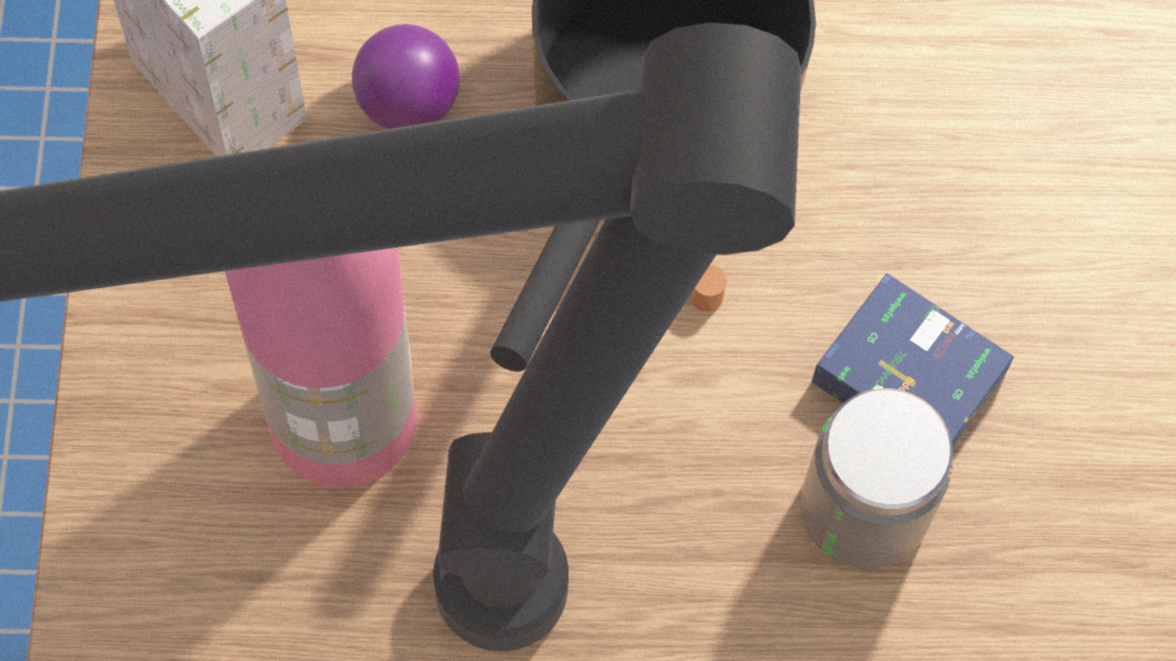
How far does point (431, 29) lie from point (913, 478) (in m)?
0.450

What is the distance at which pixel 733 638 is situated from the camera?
136.1cm

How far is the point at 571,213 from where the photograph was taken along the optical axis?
86.5 centimetres

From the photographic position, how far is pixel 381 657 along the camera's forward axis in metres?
1.352

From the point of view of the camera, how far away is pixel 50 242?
0.936 metres

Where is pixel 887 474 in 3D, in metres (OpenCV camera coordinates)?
(0.163, 0.078, 1.292)

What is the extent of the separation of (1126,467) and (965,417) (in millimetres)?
106

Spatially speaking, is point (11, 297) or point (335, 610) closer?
point (11, 297)

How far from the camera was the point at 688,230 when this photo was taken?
0.851 m

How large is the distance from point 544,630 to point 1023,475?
301mm

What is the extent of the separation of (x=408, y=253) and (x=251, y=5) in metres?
0.197

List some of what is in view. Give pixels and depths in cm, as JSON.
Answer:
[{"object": "ball", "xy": [405, 76], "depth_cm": 143.1}, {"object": "jar", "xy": [876, 478], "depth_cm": 129.1}]

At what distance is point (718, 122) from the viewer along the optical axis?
82.4 centimetres

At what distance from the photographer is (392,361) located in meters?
1.272

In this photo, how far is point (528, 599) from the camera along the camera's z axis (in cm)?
133.1

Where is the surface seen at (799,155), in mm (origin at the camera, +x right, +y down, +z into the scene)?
(133, -110, 1487)

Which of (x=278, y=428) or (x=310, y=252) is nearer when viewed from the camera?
(x=310, y=252)

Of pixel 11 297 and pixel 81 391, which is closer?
pixel 11 297
